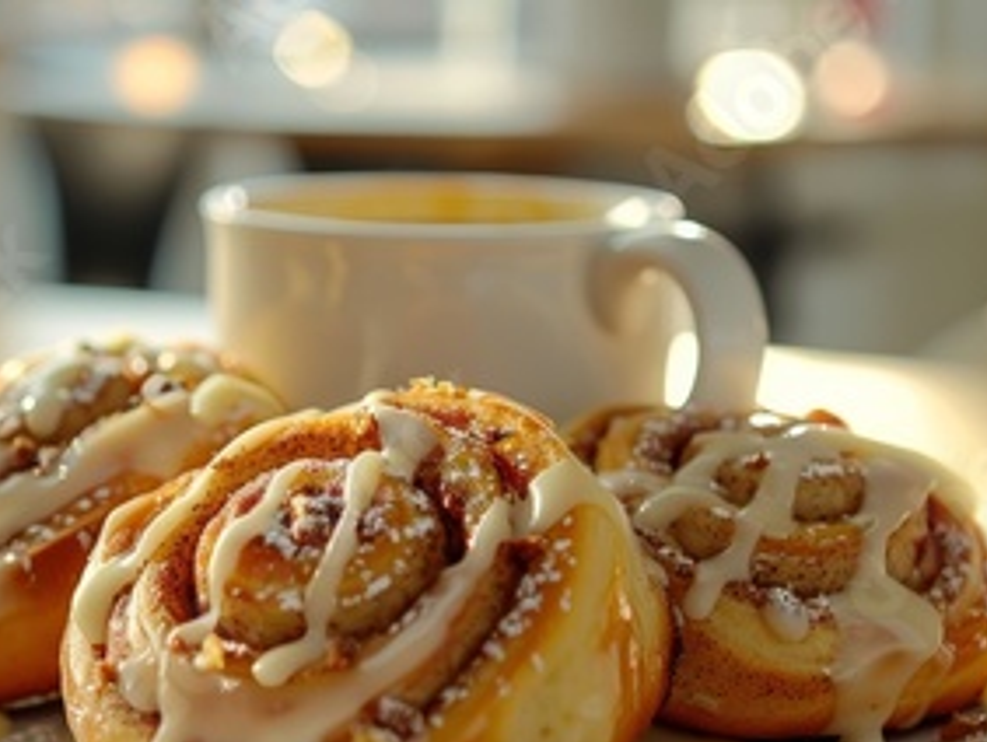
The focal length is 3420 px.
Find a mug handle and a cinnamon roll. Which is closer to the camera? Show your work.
Mug handle: pixel (708, 302), depth ≈ 65.5 cm
Cinnamon roll: pixel (365, 628), depth ≈ 53.0 cm
Compare the depths: 53.0 < 65.5
Closer: cinnamon roll
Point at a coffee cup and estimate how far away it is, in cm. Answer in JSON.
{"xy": [474, 292], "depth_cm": 69.7}
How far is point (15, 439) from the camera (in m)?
0.631
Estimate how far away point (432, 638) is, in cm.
52.2
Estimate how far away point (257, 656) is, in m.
0.526
